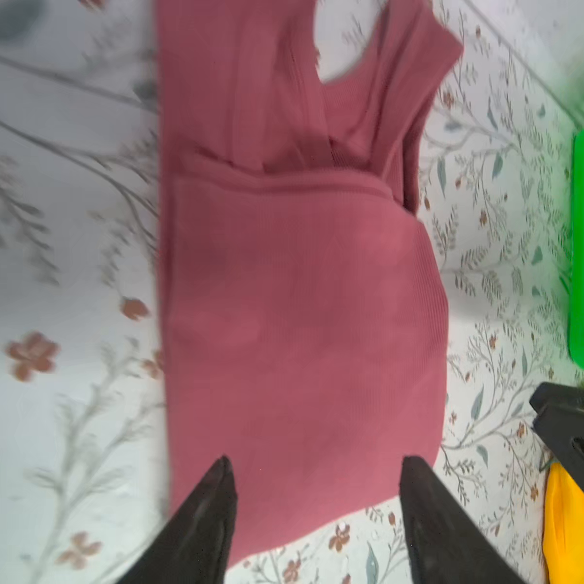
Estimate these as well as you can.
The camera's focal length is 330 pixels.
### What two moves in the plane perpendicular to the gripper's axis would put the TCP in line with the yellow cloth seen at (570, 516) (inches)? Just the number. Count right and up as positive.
[+10.4, -11.1]

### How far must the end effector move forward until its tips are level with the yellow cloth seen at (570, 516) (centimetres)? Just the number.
15.1

